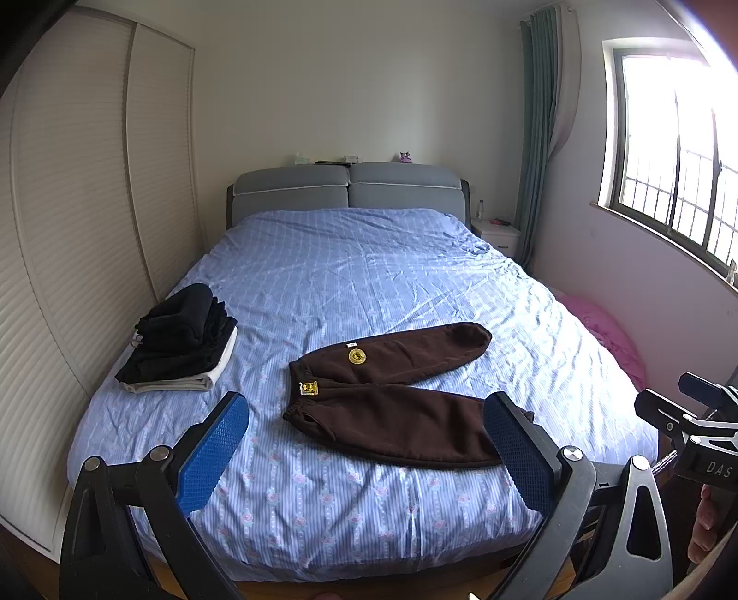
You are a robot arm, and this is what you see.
In three-dimensional space, how far apart are pixel 340,406 and pixel 493,99, in feet? Round it. Answer: 9 feet.
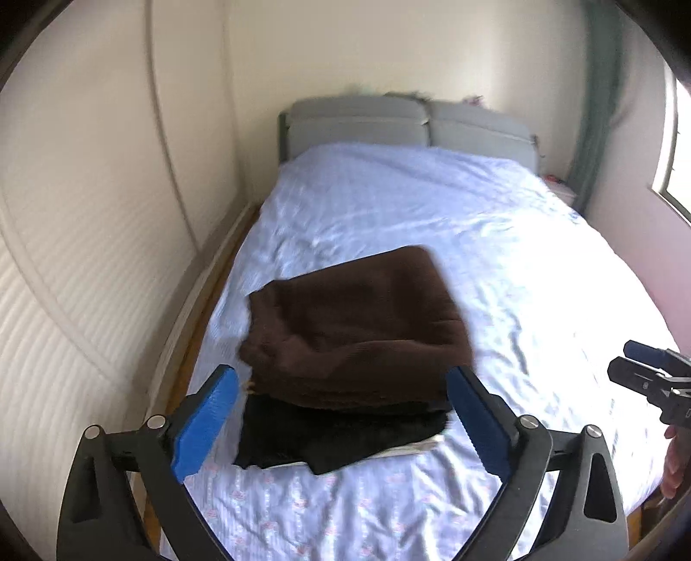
In three-dimensional space, how far apart are pixel 515,112 and pixel 392,274, in feet? Round it. Answer: 7 feet.
